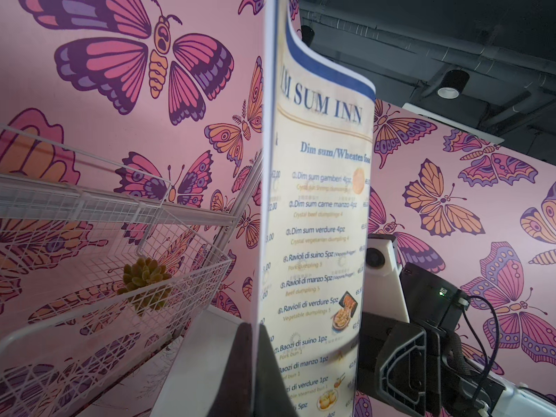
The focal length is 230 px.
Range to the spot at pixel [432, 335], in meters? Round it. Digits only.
0.24
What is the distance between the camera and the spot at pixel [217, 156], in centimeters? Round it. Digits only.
54
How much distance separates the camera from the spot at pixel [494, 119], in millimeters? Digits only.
2349
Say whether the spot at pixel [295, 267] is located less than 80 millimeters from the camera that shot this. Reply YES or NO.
NO
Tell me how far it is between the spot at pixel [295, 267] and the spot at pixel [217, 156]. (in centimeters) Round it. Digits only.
46
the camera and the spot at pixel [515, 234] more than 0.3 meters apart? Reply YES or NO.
YES
